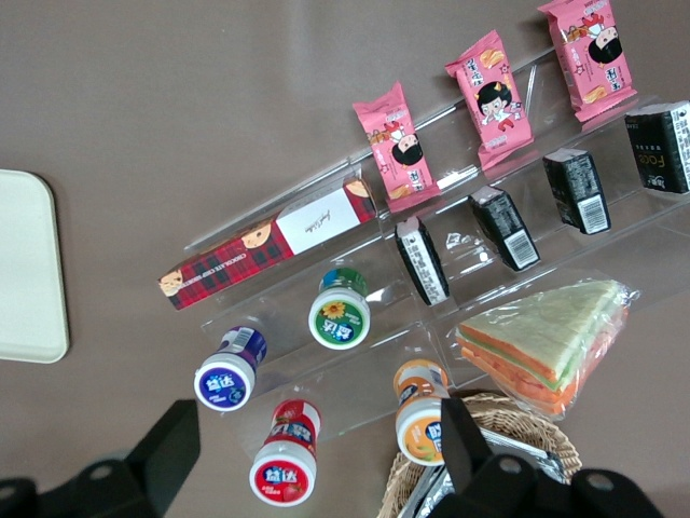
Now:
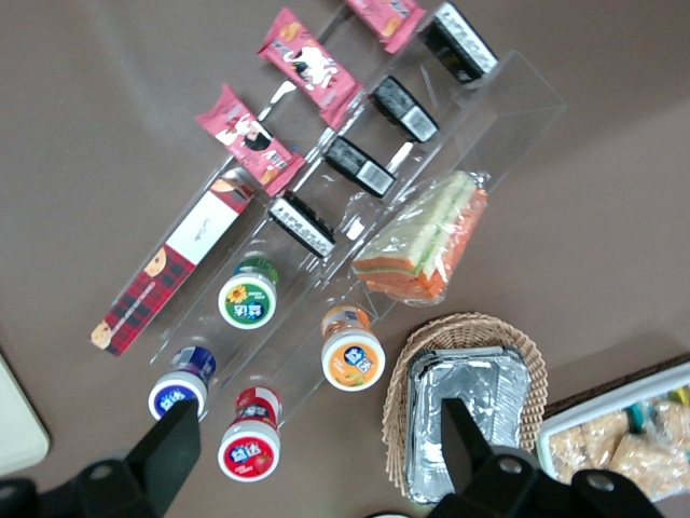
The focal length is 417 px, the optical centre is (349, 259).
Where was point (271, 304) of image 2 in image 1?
[362, 333]
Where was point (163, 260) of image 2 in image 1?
[265, 237]
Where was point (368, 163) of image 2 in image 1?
[521, 231]
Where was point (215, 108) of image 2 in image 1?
[377, 103]
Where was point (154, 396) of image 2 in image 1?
[204, 372]
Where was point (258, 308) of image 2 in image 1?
[348, 331]
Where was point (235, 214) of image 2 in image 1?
[357, 221]
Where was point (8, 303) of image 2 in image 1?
[85, 204]
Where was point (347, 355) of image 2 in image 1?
[430, 428]
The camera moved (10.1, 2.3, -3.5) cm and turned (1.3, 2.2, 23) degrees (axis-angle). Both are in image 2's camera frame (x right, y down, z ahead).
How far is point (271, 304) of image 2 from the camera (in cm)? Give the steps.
Same point in image 1: (362, 333)
Lens distortion: small
With the camera's turn undone = (362, 333) rotated by (-1.3, -2.2, -23) degrees = (376, 335)
Disparity in x = 376 − 271 = 105 px
Pixels from centre = 376 − 349 = 27 px
Depth = (focal length × move right − pixels from centre × move ahead) ÷ disparity = (417 × 10.1 − 27 × (-3.5)) ÷ 105 = (4211.7 − (-94.5)) ÷ 105 = 4306.2 ÷ 105 = 41.0 cm
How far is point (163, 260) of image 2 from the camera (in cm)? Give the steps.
Same point in image 1: (265, 237)
Lens distortion: small
With the camera's turn undone = (265, 237) rotated by (-1.3, -2.2, -23) degrees = (249, 284)
Disparity in x = 249 − 163 = 86 px
Pixels from centre = 249 − 349 = -100 px
Depth = (focal length × move right − pixels from centre × move ahead) ÷ disparity = (417 × 10.1 − (-100) × (-3.5)) ÷ 86 = (4211.7 − 350) ÷ 86 = 3861.7 ÷ 86 = 44.9 cm
